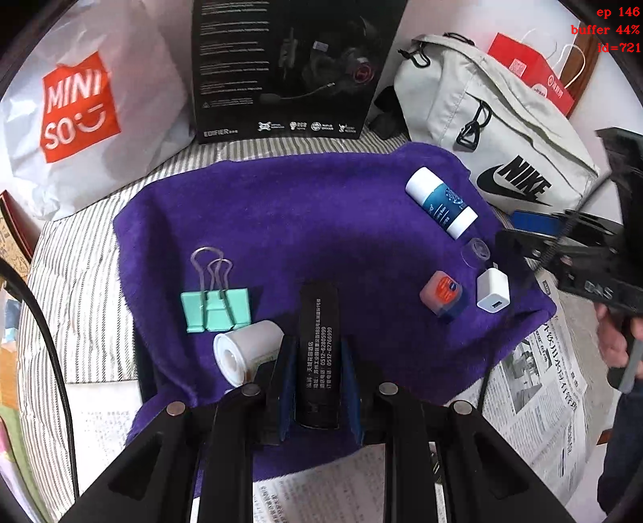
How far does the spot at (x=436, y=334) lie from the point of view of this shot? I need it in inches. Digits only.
6.7

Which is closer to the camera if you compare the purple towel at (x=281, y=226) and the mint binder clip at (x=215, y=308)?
mint binder clip

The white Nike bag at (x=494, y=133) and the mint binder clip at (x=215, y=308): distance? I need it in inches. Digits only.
13.4

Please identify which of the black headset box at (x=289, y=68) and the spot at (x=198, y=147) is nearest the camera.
black headset box at (x=289, y=68)

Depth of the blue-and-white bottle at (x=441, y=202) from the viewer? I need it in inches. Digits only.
8.2

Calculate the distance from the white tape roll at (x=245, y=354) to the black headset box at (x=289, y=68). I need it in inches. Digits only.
10.4

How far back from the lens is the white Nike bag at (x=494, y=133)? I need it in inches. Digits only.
7.9

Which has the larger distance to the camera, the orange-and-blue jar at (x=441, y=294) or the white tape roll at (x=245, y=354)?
orange-and-blue jar

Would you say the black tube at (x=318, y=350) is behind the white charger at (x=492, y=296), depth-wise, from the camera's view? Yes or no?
No.

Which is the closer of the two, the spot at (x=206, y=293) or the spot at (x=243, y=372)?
spot at (x=243, y=372)

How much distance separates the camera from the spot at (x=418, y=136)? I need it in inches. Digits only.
10.9

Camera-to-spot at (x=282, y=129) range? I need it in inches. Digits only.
10.1

